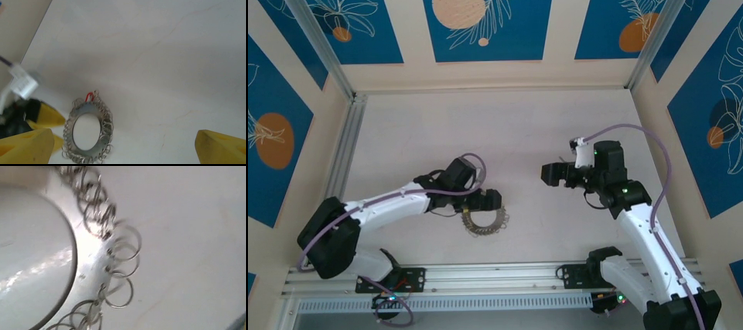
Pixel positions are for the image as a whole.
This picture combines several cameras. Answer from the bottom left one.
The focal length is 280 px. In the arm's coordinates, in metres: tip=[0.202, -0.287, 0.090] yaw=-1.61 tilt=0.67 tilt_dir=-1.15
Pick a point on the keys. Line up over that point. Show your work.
Keys: at (122, 261)
Spot straight below the gripper: (27, 264)
Error right in the image ≈ 0.065 m
Error up in the image ≈ -0.011 m
Image right, in the arm's axes = (cos(yaw), sin(yaw)) = (cos(-1.61), sin(-1.61)) = (-0.039, -0.999)
Image up, in the arm's axes = (-sin(yaw), cos(yaw)) = (0.999, -0.039)
Move = error right * image right + error up * image up = 0.065 * (-0.039, -0.999) + (-0.011) * (0.999, -0.039) = (-0.014, -0.065) m
Goal = tip + move = (0.202, -0.287) + (-0.014, -0.065) = (0.188, -0.352) m
Length of the move = sqrt((-0.014)^2 + (-0.065)^2) = 0.066 m
Lined up already (within 0.02 m)? 0.066 >= 0.02, so no
